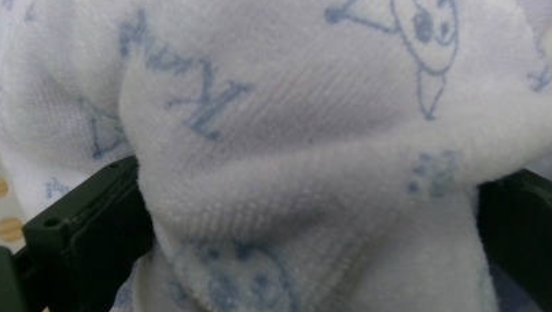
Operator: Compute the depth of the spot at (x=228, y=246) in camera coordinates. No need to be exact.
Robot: 64 mm.
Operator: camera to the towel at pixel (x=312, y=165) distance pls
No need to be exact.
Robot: 59 mm.
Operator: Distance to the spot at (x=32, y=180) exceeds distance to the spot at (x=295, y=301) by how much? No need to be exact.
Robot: 32 mm.
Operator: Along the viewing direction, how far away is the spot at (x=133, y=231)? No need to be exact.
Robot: 76 mm.
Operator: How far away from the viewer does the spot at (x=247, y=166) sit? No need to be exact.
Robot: 61 mm.
